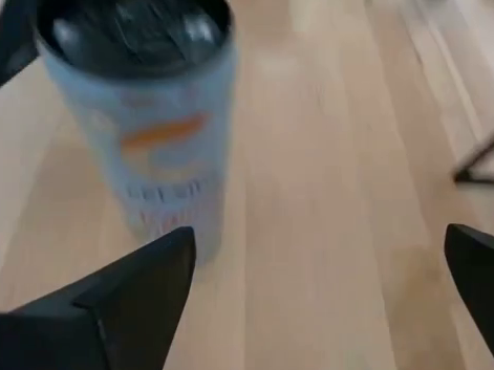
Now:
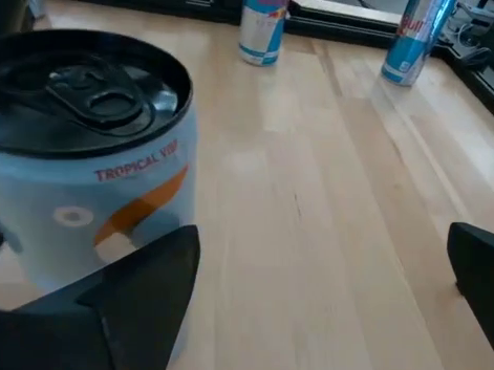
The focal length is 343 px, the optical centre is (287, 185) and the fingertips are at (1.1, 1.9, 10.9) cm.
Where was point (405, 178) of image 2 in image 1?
[424, 86]
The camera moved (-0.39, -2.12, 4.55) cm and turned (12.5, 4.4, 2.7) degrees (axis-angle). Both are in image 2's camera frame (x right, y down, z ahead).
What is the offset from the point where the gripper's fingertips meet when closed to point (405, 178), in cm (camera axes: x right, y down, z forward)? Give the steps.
In image 1: (424, 86)
Lens distortion: small
Without the rotation = (424, 86) rotated by (-12.5, -4.4, -2.7) degrees = (387, 160)
Parallax in x = 387 − 405 = -18 px
Pixels from centre = 387 − 287 = 100 px
Depth = (focal length × move right − pixels from centre × move ahead) ÷ parallax = (343 × (-0.39) − 100 × 4.55) ÷ (-18) = (-133.77 − 455) ÷ (-18) = -588.77 ÷ (-18) = 32.7 cm
Right of the camera = (x − centre x) × depth ÷ focal length = (405 − 287) × 32.7 ÷ 343 = 11.2 cm
Down from the camera = (y − centre y) × depth ÷ focal length = (178 − 185) × 32.7 ÷ 343 = -0.7 cm
Offset = (right, down, depth) − fingertips = (11.2, -0.7, 32.7) − (1.1, 1.9, 10.9) = (10.1, -2.6, 21.8) cm
Between the fingers? no
